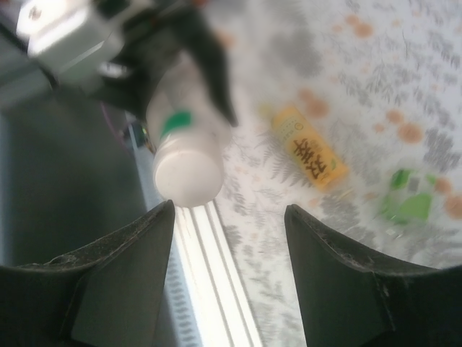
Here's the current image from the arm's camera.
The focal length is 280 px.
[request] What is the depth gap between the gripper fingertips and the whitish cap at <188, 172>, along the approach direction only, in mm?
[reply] About 16 mm.
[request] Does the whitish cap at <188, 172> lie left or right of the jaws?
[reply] Left.
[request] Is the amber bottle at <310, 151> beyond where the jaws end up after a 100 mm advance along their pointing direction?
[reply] Yes.
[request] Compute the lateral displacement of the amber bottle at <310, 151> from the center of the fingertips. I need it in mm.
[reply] 131 mm right.
